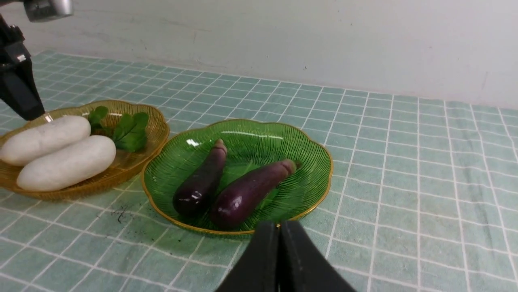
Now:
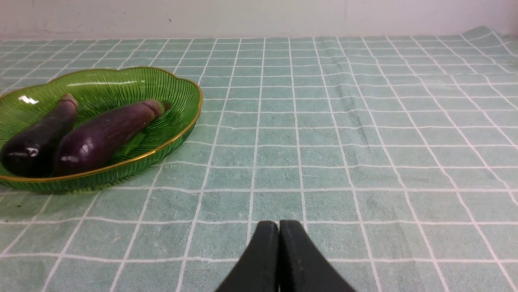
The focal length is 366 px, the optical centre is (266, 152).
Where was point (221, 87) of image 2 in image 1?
[346, 148]
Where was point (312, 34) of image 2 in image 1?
[443, 97]
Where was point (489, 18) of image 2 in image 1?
out of view
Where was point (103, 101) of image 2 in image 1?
[244, 147]
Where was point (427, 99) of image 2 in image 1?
out of view
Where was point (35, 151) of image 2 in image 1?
[198, 199]
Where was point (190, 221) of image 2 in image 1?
out of view
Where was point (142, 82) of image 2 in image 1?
[279, 138]
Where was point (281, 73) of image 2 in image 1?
[407, 141]
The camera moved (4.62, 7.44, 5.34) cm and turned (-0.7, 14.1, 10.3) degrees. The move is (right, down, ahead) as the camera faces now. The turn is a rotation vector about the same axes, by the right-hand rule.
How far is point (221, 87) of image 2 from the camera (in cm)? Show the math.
Match in image 1: (346, 148)
Lens distortion: small
Without the rotation = (346, 148) rotated by (0.7, -14.1, -10.3) degrees = (253, 138)
Disparity in y = 138 - 87 = 51 px
Pixels from centre = 138 - 152 = -14 px
Depth = (focal length × move down - pixels from centre × move ahead) / disparity = (366 × 7.44 - (-14) × 5.34) / 51 = (2723.04 - (-74.76)) / 51 = 2797.8 / 51 = 54.9 cm
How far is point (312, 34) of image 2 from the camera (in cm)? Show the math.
Match in image 1: (443, 97)
Lens distortion: small
Without the rotation = (443, 97) rotated by (0.7, -14.1, -10.3) degrees = (331, 76)
Disparity in y = 76 - 34 = 42 px
Pixels from centre = 76 - 152 = -76 px
Depth = (focal length × move down - pixels from centre × move ahead) / disparity = (366 × 7.44 - (-76) × 5.34) / 42 = (2723.04 - (-405.84)) / 42 = 3128.88 / 42 = 74.5 cm
